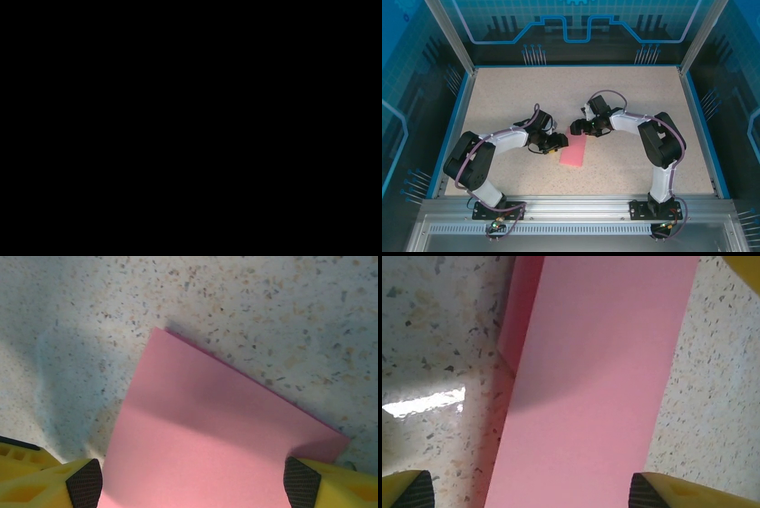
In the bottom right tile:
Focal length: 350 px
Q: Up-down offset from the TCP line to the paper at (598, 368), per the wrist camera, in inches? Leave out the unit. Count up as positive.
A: 0.3
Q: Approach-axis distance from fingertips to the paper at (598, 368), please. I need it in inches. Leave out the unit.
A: 2.1
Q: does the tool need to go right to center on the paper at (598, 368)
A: Yes
